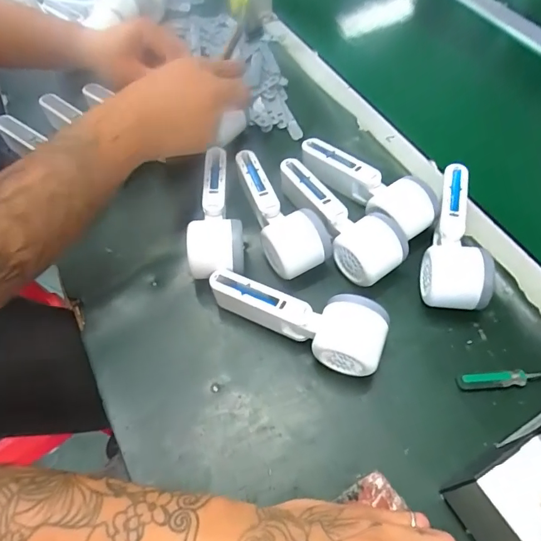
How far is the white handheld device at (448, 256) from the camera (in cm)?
45.1
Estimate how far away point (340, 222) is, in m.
0.443
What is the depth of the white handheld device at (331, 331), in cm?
40.3
